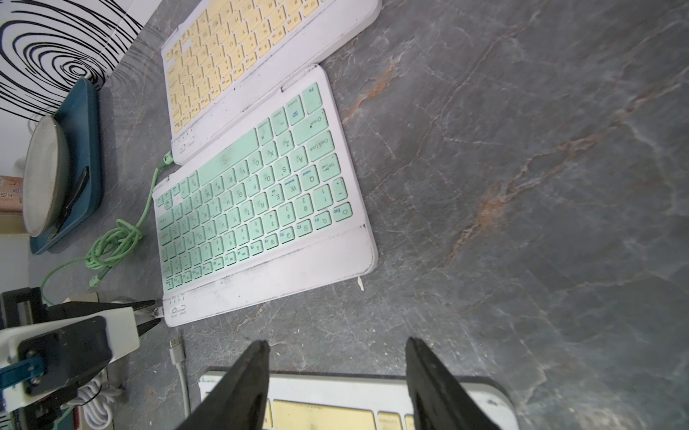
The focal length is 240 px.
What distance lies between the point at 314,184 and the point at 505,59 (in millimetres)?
127

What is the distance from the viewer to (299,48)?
7.36 inches

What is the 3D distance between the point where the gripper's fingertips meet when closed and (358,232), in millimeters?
72

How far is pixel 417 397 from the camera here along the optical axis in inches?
3.37

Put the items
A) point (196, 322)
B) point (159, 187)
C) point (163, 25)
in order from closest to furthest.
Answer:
point (196, 322) → point (159, 187) → point (163, 25)

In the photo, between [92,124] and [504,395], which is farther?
[92,124]

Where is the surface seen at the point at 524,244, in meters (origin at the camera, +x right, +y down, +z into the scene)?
(0.092, 0.014, 0.117)

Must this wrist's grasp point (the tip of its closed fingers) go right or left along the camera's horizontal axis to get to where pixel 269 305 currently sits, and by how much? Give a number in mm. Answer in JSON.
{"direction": "left", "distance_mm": 55}

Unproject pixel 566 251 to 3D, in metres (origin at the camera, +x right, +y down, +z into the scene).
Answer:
(0.105, 0.016, 0.110)

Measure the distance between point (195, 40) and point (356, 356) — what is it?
326 millimetres

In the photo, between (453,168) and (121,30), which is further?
(121,30)

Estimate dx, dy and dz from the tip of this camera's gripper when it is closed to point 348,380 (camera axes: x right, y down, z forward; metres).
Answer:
(0.006, 0.049, 0.059)

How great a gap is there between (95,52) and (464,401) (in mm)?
603

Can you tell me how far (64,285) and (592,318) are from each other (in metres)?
0.669

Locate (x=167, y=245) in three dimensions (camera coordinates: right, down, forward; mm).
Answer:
(-184, 31, 261)

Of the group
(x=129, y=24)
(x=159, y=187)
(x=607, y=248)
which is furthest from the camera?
(x=129, y=24)

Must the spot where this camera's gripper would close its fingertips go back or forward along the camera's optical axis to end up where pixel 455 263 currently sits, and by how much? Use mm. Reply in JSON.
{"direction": "forward", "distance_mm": 36}

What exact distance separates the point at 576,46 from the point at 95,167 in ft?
1.750

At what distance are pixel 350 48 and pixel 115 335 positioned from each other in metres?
0.245

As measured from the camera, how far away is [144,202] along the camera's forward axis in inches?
11.89

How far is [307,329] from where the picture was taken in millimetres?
174

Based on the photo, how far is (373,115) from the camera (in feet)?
0.518

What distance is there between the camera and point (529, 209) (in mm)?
117

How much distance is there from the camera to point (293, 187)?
183 millimetres

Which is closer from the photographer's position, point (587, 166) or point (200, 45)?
point (587, 166)

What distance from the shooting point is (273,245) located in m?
0.188

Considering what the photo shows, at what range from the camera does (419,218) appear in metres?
0.142
